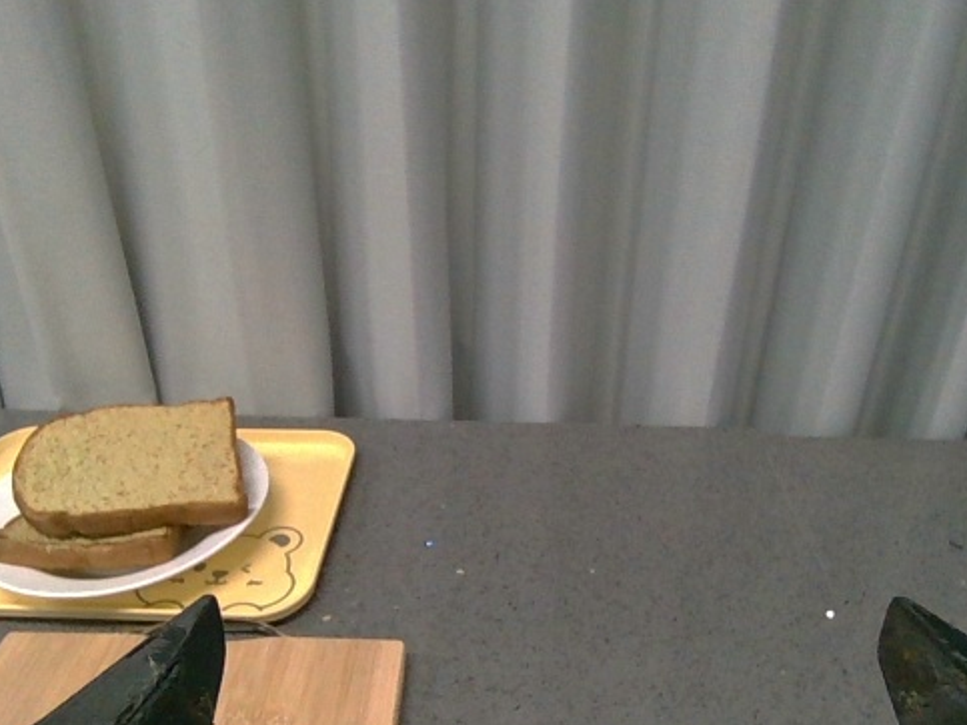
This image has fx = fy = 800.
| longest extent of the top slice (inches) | 5.7 |
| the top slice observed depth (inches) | 20.4 |
